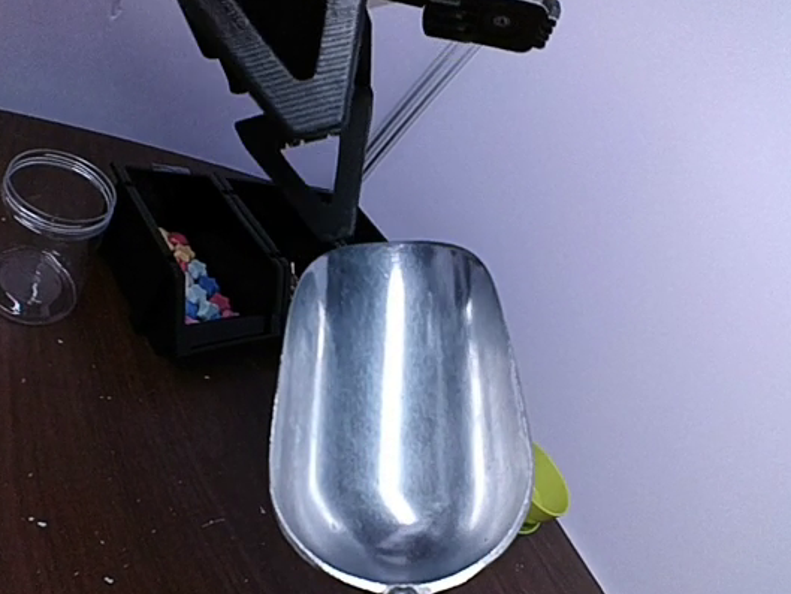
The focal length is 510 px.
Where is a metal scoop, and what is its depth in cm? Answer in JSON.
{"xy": [399, 446], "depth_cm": 13.1}
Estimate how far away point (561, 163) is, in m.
0.676
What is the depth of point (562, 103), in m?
0.674
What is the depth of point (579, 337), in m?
0.653
